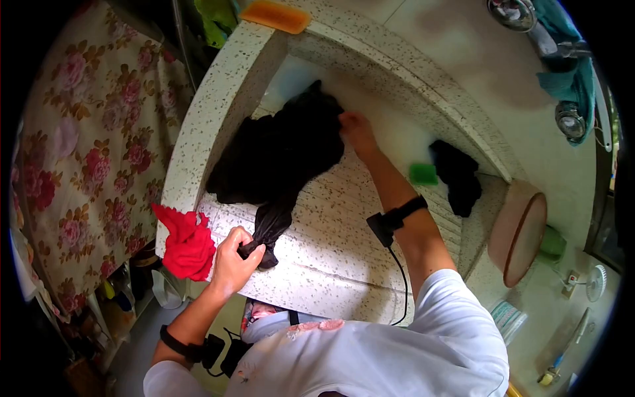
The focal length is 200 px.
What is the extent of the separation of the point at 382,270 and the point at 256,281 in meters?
0.292

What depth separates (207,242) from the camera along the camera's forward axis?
0.325 meters

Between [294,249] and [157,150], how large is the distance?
42.0cm

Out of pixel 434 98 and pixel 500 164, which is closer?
pixel 434 98

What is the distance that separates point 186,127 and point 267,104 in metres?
0.244

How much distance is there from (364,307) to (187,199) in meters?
0.452

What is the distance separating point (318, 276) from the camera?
39.8 centimetres

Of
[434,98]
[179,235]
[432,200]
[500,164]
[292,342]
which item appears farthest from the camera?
[432,200]

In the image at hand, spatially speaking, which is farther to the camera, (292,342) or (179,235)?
(179,235)

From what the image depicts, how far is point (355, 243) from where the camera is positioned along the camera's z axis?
0.457m

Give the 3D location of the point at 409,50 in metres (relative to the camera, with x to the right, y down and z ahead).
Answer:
(0.162, -0.271, 0.258)

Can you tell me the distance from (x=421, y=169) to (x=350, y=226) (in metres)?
0.295

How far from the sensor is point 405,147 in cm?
55.7

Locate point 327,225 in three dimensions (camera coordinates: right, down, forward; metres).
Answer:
(0.020, 0.050, 0.448)

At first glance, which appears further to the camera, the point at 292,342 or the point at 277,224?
the point at 277,224

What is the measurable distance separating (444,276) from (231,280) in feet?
1.010

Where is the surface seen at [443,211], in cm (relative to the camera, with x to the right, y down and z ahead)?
(42.8, 3.1, 60.6)

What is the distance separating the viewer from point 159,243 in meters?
0.321

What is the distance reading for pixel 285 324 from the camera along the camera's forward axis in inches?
16.15

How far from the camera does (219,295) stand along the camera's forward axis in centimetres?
26.0

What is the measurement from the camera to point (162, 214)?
30.9cm

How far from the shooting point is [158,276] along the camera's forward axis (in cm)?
90.6

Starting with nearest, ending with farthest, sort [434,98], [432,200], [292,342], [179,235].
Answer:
[292,342] < [179,235] < [434,98] < [432,200]
